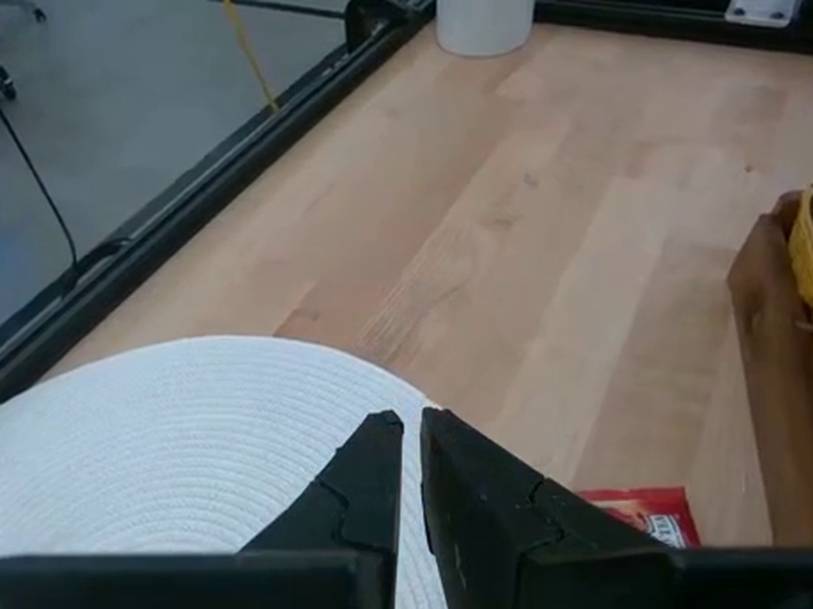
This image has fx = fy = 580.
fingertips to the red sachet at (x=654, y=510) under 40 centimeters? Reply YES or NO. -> YES
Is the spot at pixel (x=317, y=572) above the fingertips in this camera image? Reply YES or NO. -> NO
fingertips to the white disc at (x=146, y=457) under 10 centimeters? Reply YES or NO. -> NO
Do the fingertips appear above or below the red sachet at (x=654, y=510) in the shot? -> above
